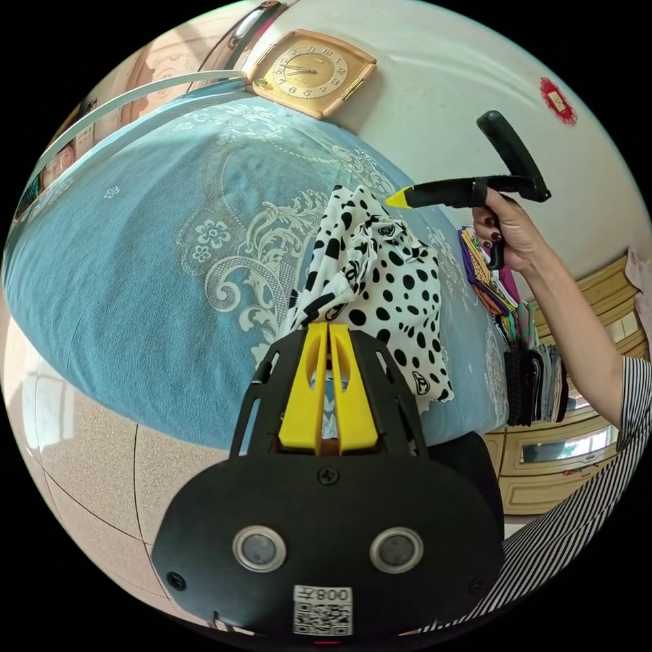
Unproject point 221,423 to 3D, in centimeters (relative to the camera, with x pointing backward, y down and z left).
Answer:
(-14.0, 8.1, 9.4)

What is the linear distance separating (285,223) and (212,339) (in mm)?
185

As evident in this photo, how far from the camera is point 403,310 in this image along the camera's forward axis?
27.6cm

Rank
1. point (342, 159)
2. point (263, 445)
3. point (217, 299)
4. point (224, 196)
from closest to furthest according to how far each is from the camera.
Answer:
point (263, 445) < point (217, 299) < point (224, 196) < point (342, 159)

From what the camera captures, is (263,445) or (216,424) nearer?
(263,445)

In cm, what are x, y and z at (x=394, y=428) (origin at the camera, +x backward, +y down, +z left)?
(-6.4, 3.7, -2.5)

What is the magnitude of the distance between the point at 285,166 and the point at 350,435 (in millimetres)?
421

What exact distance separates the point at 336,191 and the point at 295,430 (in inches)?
14.60

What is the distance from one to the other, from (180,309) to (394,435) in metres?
0.188

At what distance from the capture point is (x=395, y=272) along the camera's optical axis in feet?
0.961

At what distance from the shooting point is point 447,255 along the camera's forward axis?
0.605 metres

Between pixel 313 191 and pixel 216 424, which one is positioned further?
pixel 313 191

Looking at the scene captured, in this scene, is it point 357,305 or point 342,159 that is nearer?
point 357,305

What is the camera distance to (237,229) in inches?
7.65

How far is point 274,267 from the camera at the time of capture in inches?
8.22

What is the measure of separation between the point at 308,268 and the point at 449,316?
405 millimetres

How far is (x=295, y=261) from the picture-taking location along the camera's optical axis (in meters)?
0.226

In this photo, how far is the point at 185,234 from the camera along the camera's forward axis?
6.18 inches

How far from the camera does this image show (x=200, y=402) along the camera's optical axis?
13.3 cm

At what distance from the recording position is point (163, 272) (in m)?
0.137

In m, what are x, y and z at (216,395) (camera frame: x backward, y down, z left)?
(-0.141, 0.055, 0.096)

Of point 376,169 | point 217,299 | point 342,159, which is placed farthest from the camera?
point 376,169

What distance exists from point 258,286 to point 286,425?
165 mm
